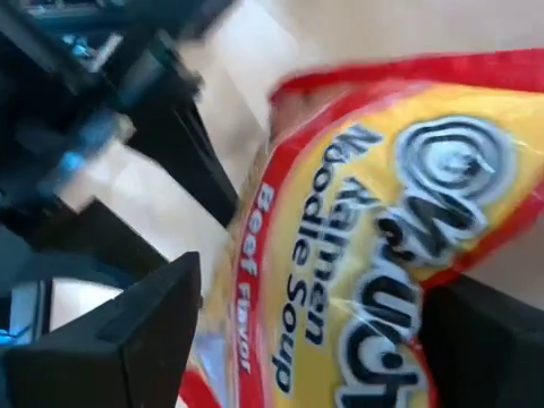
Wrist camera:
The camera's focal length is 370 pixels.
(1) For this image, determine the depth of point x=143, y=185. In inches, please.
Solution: approx. 10.6 in
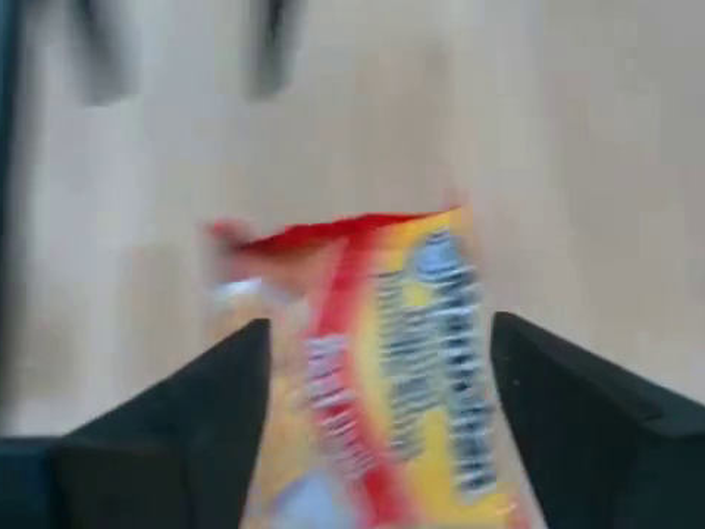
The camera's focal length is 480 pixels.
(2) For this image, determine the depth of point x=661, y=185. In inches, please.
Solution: approx. 8.3 in
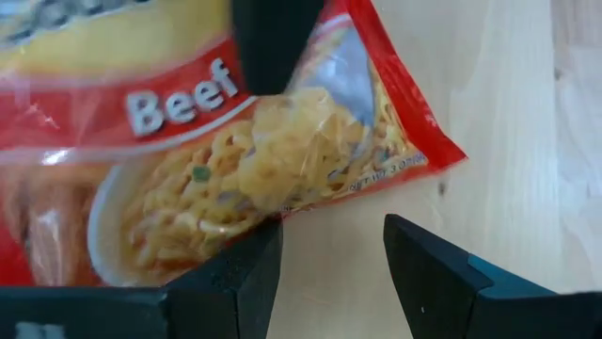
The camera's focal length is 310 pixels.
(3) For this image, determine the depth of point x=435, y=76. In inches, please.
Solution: approx. 5.4 in
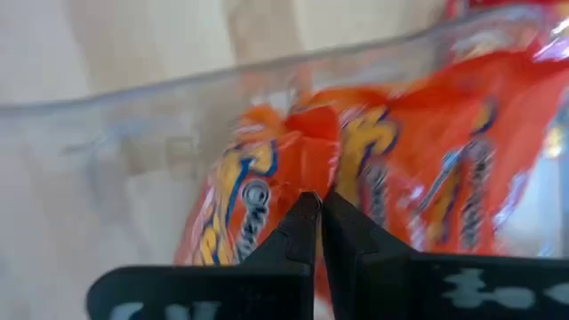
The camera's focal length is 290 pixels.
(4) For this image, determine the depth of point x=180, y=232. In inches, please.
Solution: approx. 7.9 in
